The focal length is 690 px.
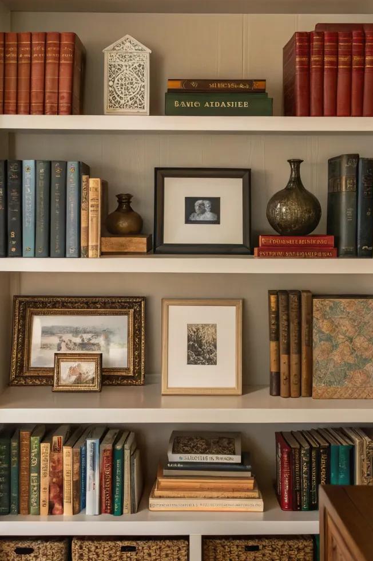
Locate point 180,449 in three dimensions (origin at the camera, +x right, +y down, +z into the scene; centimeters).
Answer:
(-2, 53, 224)

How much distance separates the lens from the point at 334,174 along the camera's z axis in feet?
7.13

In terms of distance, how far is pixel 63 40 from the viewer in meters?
2.06

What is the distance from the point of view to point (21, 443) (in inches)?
87.0

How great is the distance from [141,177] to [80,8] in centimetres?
60

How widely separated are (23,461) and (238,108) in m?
1.28

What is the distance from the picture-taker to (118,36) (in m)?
2.30

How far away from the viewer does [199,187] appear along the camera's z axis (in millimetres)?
2253

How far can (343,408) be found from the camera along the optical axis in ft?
6.96

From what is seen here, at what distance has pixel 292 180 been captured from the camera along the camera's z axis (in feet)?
7.15

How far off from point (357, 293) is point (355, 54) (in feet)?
2.62

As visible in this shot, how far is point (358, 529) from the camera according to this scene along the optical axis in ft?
4.28

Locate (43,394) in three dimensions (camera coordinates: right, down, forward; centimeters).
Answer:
(-46, 36, 228)

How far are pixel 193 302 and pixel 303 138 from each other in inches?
26.3

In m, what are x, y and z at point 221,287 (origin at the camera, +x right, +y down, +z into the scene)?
(0.12, 0.02, 2.37)

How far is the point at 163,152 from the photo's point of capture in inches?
91.7

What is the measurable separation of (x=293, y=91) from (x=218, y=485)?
124cm

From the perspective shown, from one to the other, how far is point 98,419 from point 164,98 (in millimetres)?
1047
